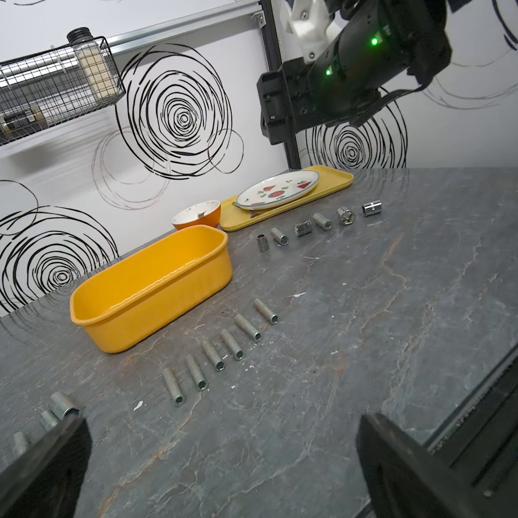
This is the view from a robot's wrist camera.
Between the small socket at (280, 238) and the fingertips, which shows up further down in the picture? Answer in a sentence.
In the picture, the fingertips appear further down.

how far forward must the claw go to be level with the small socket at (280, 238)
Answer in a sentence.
The axial distance from the jaws to the small socket at (280, 238) is 39.5 centimetres.

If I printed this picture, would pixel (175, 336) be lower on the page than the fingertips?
No.

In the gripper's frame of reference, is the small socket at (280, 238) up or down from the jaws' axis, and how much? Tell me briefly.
Shift 10.2 centimetres down.

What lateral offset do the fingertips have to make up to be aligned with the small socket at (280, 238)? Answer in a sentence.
The side offset from the fingertips to the small socket at (280, 238) works out to 10.1 centimetres right.

